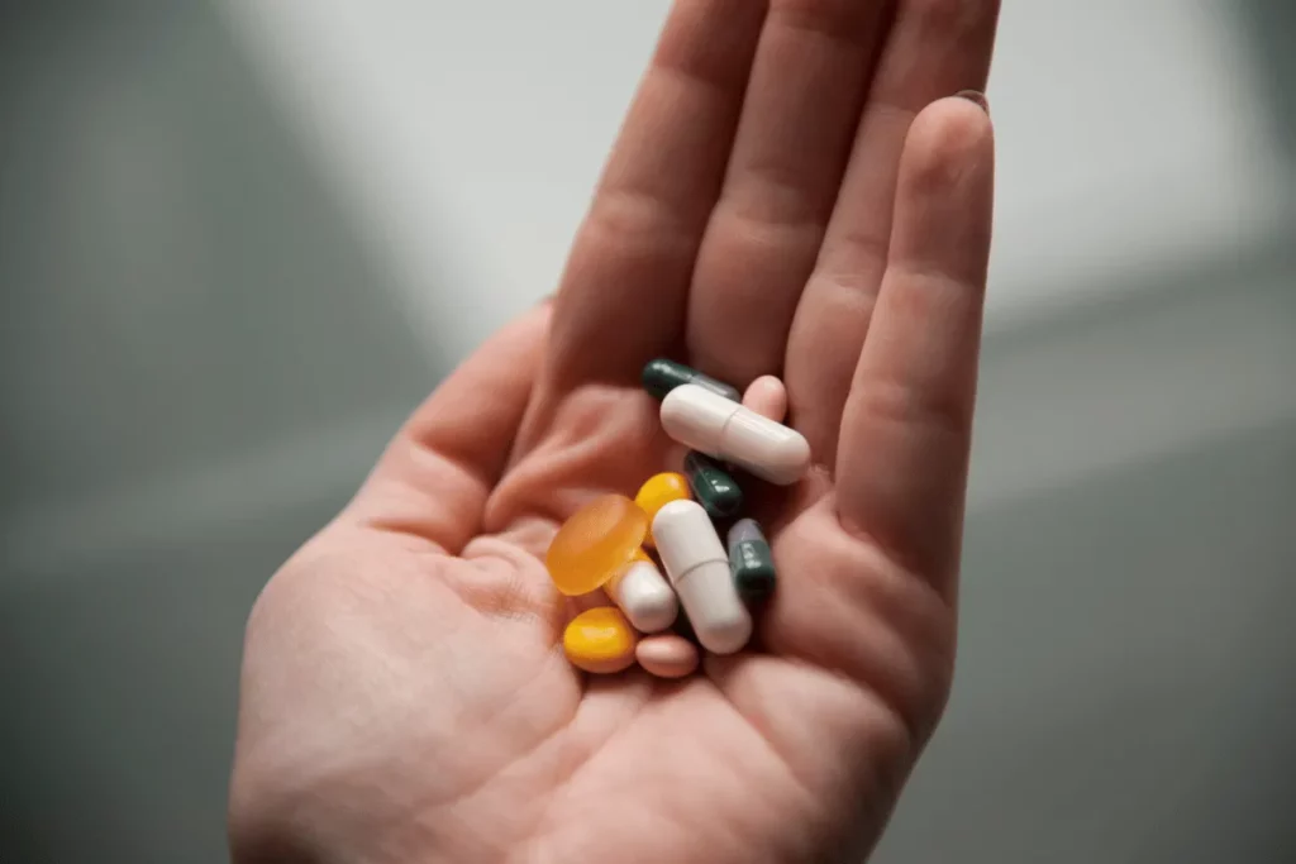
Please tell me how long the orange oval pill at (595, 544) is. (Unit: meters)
0.015
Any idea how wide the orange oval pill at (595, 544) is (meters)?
0.009
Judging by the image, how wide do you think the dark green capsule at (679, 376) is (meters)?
0.005
